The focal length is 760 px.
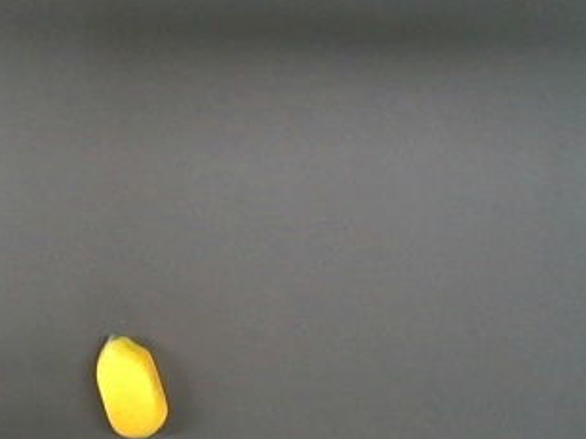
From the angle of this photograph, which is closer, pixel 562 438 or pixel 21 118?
pixel 21 118

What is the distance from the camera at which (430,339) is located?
63.8 centimetres

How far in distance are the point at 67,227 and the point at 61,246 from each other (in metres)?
0.016

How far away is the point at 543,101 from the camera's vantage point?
63.3 cm

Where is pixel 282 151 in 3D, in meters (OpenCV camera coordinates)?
(-0.009, -0.055, 0.609)

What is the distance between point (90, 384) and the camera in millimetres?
606

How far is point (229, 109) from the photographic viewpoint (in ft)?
1.973

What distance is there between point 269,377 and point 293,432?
2.02 inches

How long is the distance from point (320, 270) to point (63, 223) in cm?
21.1

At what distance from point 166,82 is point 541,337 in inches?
14.52

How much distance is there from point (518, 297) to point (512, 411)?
0.095 metres

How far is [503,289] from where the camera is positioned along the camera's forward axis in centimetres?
64.2

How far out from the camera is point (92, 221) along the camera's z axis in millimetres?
594

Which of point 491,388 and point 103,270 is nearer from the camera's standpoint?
point 103,270

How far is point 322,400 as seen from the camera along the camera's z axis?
0.633m

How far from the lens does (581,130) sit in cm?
64.0

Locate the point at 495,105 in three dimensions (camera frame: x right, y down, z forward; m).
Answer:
(0.160, -0.092, 0.629)

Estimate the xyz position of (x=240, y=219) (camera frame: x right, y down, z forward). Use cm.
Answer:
(-4.3, 0.0, 61.0)

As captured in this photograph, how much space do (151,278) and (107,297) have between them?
0.039 m

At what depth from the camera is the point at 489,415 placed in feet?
2.139
